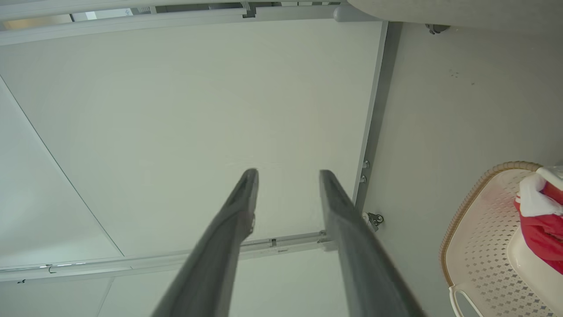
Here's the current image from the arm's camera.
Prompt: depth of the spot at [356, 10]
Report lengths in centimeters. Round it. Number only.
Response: 63

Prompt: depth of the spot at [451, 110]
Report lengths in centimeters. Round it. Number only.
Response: 56

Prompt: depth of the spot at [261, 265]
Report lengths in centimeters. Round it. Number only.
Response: 103

